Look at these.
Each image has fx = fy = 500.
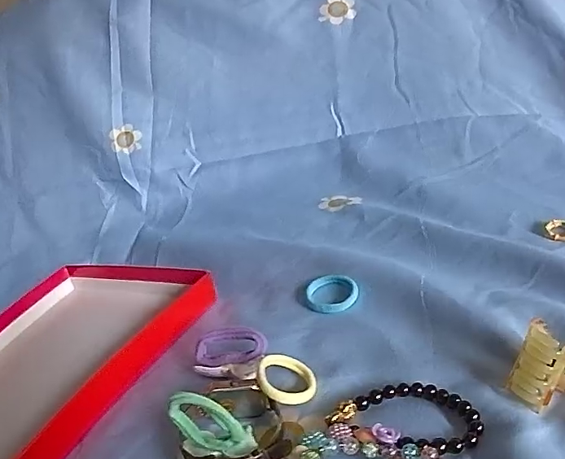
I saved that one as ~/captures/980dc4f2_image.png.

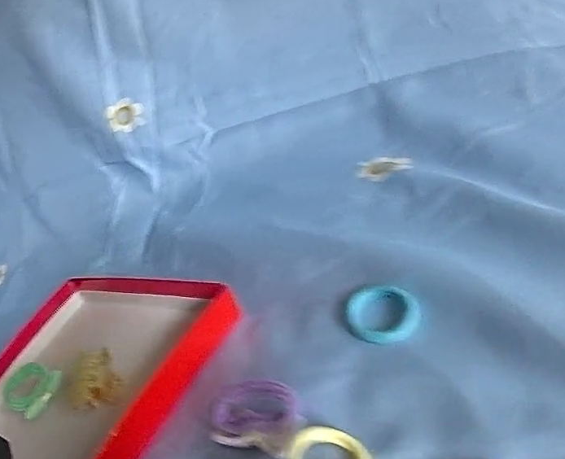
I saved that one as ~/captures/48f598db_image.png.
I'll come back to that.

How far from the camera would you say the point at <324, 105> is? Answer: The camera depth at the point at <324, 105> is 499 mm.
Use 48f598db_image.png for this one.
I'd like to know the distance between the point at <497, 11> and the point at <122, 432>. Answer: The 3D distance between the point at <497, 11> and the point at <122, 432> comes to 461 mm.
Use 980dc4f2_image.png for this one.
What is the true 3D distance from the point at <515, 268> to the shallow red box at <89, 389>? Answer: In the real scene, the point at <515, 268> and the shallow red box at <89, 389> are separated by 295 mm, point to point.
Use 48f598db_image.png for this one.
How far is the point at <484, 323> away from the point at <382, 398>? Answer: The vector from the point at <484, 323> to the point at <382, 398> has a length of 62 mm.
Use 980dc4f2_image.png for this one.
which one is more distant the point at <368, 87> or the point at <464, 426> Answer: Of the point at <368, 87> and the point at <464, 426>, the one with the larger depth is the point at <368, 87>.
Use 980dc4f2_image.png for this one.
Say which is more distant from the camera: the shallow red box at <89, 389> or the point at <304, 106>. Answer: Given the shallow red box at <89, 389> and the point at <304, 106>, the farther one from the lens is the point at <304, 106>.
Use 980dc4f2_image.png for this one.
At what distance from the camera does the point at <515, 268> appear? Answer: The point at <515, 268> is at a depth of 314 mm.
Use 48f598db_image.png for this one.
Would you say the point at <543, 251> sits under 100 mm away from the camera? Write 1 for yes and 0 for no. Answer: 0
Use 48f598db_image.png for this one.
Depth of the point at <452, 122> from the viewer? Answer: The camera sees the point at <452, 122> at a depth of 408 mm.
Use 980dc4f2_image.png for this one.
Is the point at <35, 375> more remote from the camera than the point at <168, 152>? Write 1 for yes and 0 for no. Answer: 0
